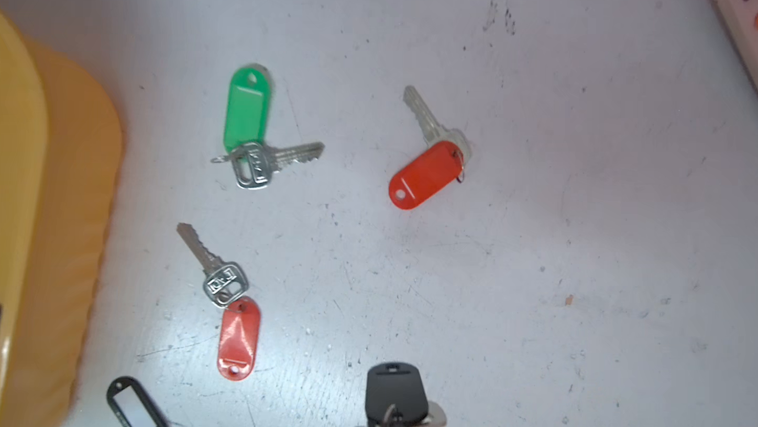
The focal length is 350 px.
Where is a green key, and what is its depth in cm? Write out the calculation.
Location: (251, 83)
Endpoints: (227, 107), (267, 112)
Apparent size = sqrt((267 - 227)**2 + (112 - 107)**2) = 40 px
Real size ~ 2.2 cm
Distance = focal length * real size / apparent size = 350 * 2.2 / 40 = 19.3 cm
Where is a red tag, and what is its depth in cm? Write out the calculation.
Location: (240, 321)
Endpoints: (233, 380), (244, 296)
Apparent size = sqrt((244 - 233)**2 + (380 - 296)**2) = 85 px
Real size ~ 5.2 cm
Distance = focal length * real size / apparent size = 350 * 5.2 / 85 = 21.4 cm
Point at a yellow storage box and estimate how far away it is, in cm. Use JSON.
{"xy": [10, 124], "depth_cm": 19.8}
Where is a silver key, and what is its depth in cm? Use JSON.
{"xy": [226, 284], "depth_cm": 21.4}
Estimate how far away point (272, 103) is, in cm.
20.3
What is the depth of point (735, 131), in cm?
21.5
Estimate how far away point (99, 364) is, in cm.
22.0
